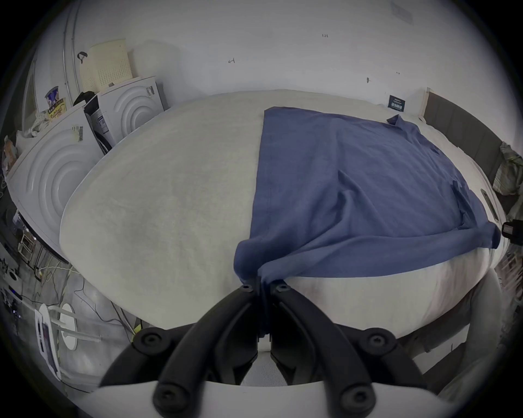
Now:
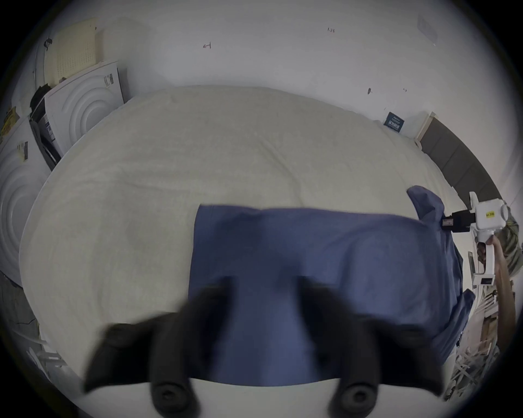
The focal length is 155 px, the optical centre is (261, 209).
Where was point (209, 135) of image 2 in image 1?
[257, 108]
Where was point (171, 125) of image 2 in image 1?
[227, 107]
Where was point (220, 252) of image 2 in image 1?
[280, 136]
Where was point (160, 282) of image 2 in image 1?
[245, 148]
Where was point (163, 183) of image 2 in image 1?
[236, 123]
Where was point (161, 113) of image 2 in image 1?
[214, 105]
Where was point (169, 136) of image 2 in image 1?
[229, 110]
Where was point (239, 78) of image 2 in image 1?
[261, 84]
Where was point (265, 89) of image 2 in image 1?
[285, 90]
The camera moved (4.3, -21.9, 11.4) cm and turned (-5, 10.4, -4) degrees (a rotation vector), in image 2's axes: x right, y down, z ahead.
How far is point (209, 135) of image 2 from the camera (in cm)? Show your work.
Same point in image 1: (257, 108)
Lens distortion: too large to triangulate
Depth by eye ≈ 29.1 cm
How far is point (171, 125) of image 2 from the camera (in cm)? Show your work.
Same point in image 1: (227, 107)
Lens distortion: too large to triangulate
Depth by eye ≈ 31.2 cm
